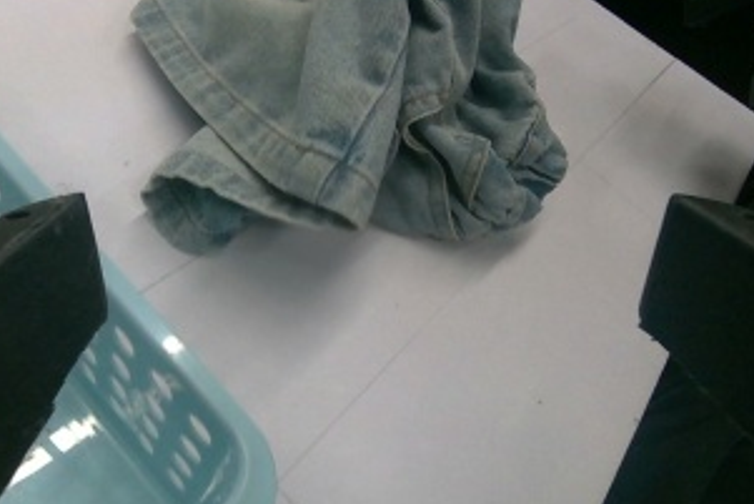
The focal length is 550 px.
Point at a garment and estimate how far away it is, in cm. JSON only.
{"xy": [359, 114], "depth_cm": 20.5}
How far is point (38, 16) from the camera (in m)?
0.290
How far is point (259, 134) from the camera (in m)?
0.235
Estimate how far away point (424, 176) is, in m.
0.272
